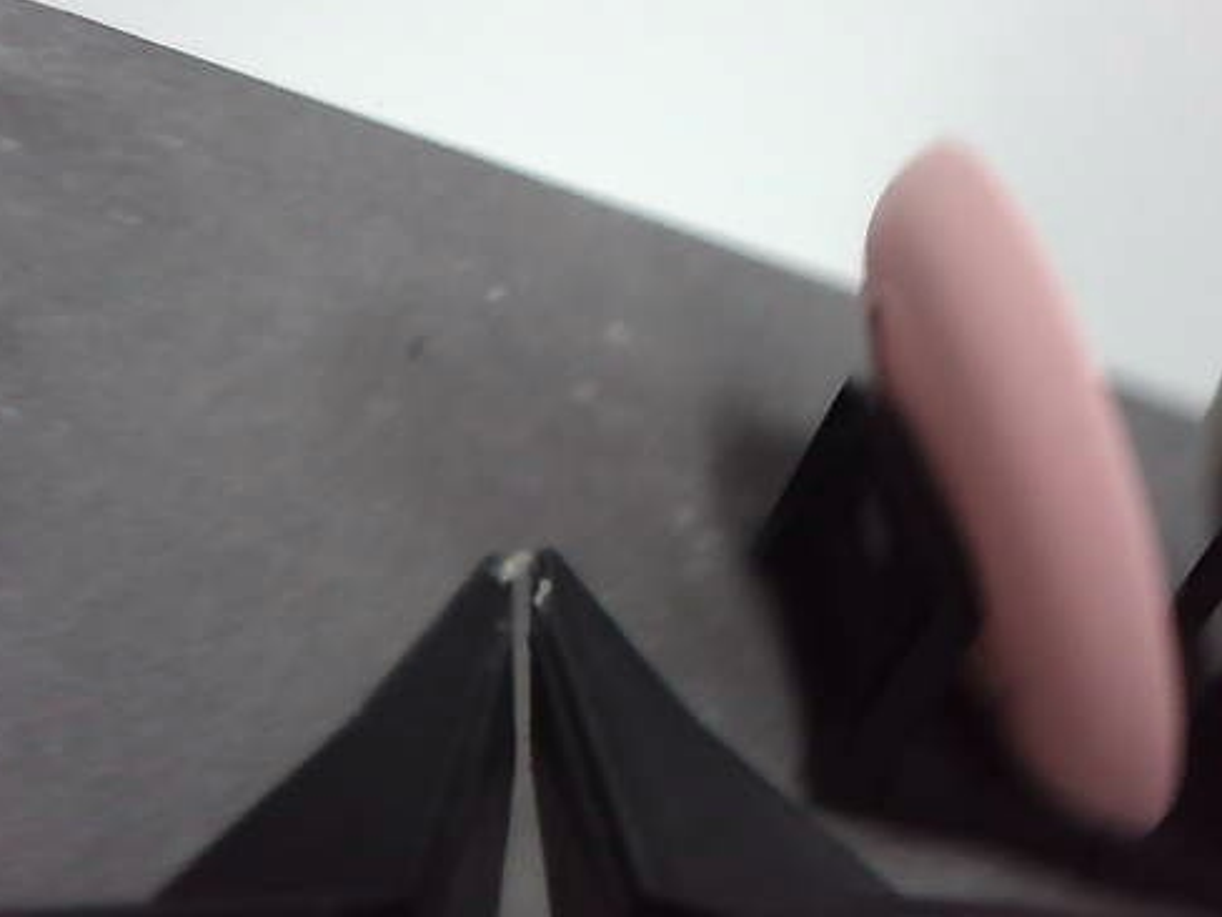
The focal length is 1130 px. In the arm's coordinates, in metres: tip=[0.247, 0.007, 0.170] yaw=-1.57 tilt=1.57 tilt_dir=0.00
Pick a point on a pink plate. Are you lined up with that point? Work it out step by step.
Pink plate: pixel (1017, 489)
Where the gripper would land if lowered straight down: below the image
Error right in the image ≈ 0.135 m
Error up in the image ≈ 0.139 m
Image right, in the arm's axes = (cos(yaw), sin(yaw)) = (cos(-1.57), sin(-1.57)) = (0.001, -1.000)
Image up, in the arm's axes = (-sin(yaw), cos(yaw)) = (1.000, 0.001)
Move = error right × image right + error up × image up = 0.135 × (0.001, -1.000) + 0.139 × (1.000, 0.001) = (0.139, -0.135) m
Goal = tip + move = (0.247, 0.007) + (0.139, -0.135) = (0.386, -0.128) m
Distance to move = √(0.139² + (-0.135)²) = 0.194 m
Lined up (within 0.02 m)? 0.194 ≥ 0.02, so no
